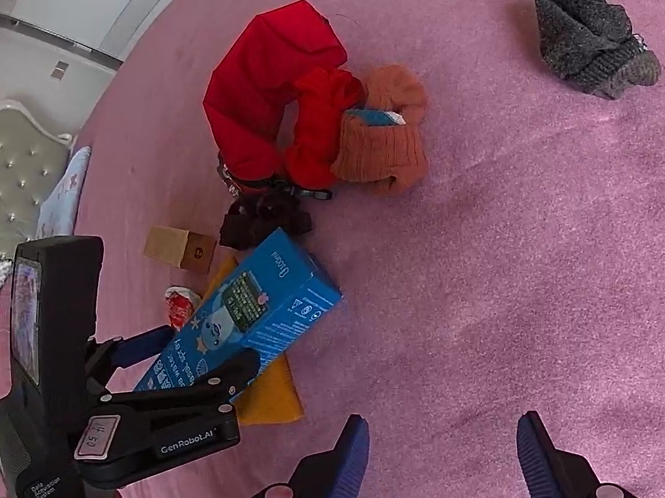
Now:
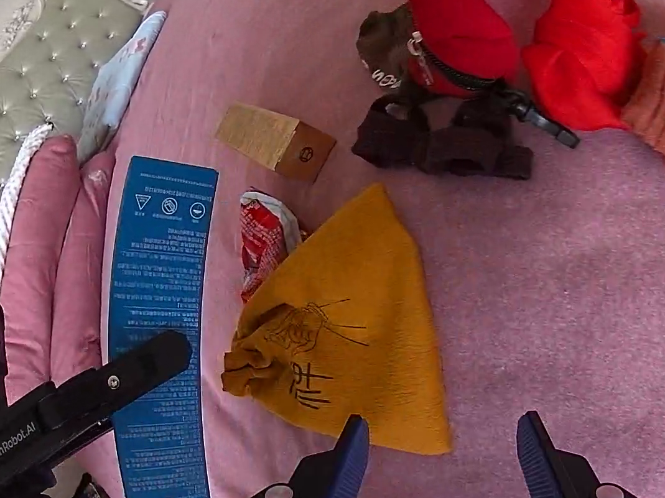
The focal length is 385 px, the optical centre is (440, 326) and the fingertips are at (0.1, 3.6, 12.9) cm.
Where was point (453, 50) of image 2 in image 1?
[240, 168]
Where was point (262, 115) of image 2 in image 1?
[169, 231]
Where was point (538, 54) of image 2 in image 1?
[290, 151]
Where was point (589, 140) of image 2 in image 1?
[335, 190]
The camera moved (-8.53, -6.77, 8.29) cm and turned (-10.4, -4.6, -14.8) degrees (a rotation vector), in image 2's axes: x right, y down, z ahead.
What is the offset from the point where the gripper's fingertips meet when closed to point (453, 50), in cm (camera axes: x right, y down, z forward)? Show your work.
Same point in image 1: (240, 168)
Lens distortion: too large to triangulate
Depth ≈ 11.6 cm
Right of the camera ≈ 0.5 cm
Down from the camera ≈ -10.3 cm
From the fingertips = (right, down, depth) − fingertips = (0.5, -10.3, 11.6) − (0.1, 3.6, 12.9) = (0.4, -13.9, -1.3) cm
Would the fingertips close on that exact spot? no
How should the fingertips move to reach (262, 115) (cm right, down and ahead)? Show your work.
Same point in image 1: (169, 231)
Lens distortion: too large to triangulate
Depth ≈ 21.5 cm
Right of the camera ≈ -12.3 cm
Down from the camera ≈ -14.5 cm
From the fingertips = (right, down, depth) − fingertips = (-12.3, -14.5, 21.5) − (0.1, 3.6, 12.9) = (-12.4, -18.1, 8.6) cm
Would the fingertips close on that exact spot? no
